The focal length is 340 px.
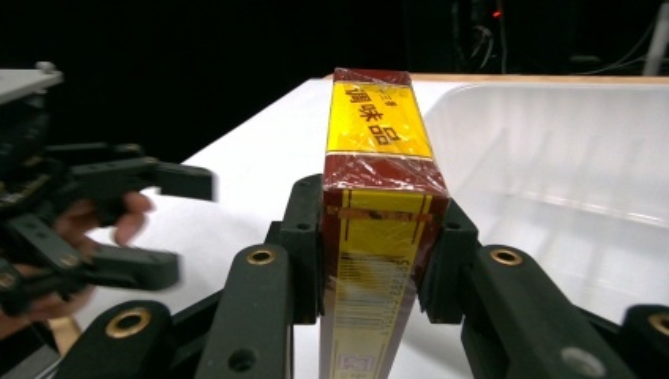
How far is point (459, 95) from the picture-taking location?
258mm

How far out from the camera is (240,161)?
474 millimetres

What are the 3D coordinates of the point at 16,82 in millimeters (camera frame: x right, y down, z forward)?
(-162, -55, 175)

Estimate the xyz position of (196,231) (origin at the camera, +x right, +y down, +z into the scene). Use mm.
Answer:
(-148, 44, 371)

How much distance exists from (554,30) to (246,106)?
136.7 cm

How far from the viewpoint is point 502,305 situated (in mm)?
59

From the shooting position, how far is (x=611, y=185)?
0.746 ft

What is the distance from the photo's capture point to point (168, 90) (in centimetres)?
98.6

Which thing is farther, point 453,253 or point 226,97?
point 226,97

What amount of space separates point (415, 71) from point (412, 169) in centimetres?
162.8

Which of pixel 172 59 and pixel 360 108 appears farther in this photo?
pixel 172 59

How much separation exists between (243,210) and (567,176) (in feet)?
0.987

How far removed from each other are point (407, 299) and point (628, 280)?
0.634ft

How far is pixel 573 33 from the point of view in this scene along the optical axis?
4.549ft

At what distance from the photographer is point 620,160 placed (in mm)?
216

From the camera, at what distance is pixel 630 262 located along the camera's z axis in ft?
0.691

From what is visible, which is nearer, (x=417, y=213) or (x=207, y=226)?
(x=417, y=213)

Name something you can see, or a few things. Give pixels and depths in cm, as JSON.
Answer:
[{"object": "box", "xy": [379, 149], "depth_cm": 8.4}]
